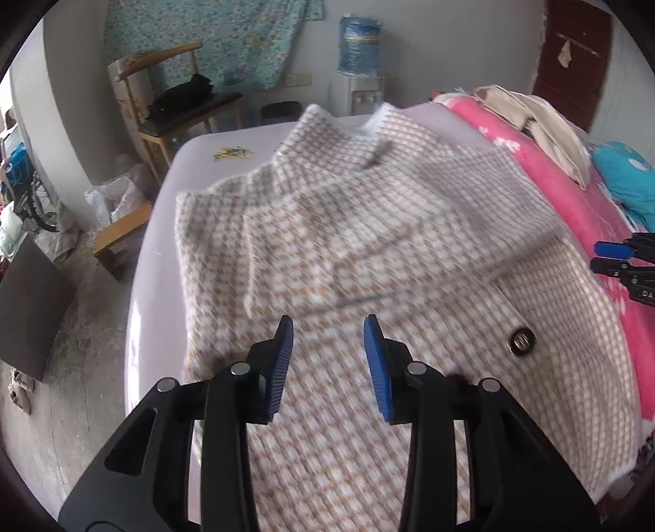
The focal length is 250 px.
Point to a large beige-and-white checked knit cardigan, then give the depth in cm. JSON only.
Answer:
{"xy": [369, 229], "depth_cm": 21.1}

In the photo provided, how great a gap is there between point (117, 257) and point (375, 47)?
172.2 cm

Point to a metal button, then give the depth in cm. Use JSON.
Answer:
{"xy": [521, 340], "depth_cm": 15.6}

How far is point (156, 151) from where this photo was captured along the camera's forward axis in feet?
3.089

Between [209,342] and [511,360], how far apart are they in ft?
0.744

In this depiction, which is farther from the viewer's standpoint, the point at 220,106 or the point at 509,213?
the point at 220,106

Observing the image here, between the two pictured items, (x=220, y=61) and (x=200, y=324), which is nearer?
(x=200, y=324)

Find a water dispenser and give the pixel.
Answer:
(360, 57)

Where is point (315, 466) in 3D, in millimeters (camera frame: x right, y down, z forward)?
(-9, 127, 119)

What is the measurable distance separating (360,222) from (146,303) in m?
0.222

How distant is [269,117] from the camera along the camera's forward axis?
1.176 meters

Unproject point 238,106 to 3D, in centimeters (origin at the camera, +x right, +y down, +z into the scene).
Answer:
(-38.1, -65.1, 86.2)

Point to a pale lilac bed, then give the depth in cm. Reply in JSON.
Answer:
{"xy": [214, 138], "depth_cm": 39.1}

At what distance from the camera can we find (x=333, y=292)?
0.182 m

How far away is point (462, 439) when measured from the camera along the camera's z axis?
119 millimetres

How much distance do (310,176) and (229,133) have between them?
0.819 feet

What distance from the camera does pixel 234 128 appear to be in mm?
1311

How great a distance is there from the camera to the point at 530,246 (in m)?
0.207

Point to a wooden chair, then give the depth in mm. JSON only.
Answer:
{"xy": [184, 111], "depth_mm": 766}

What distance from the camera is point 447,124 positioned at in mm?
396

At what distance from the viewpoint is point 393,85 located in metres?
1.483

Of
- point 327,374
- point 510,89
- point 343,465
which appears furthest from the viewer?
point 510,89
